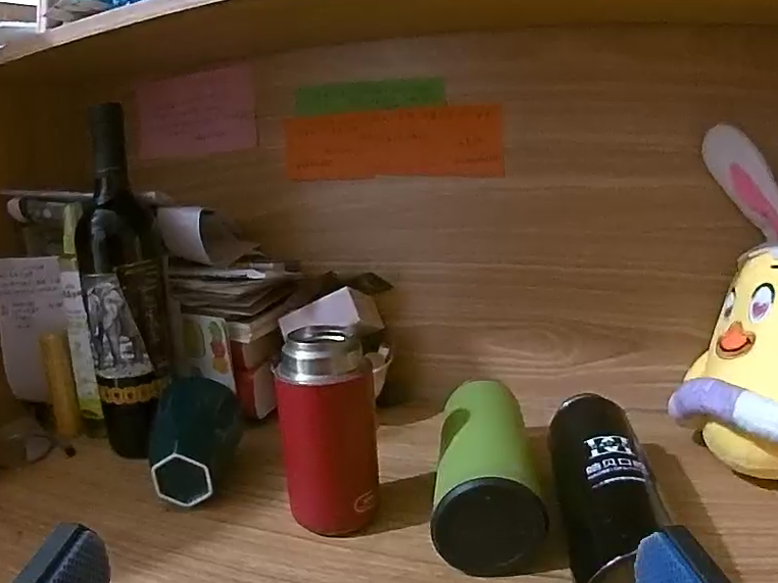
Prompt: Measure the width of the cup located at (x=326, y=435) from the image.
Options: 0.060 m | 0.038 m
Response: 0.060 m

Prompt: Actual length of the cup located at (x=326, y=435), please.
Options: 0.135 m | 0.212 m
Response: 0.135 m

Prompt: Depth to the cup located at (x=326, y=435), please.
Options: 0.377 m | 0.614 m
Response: 0.377 m

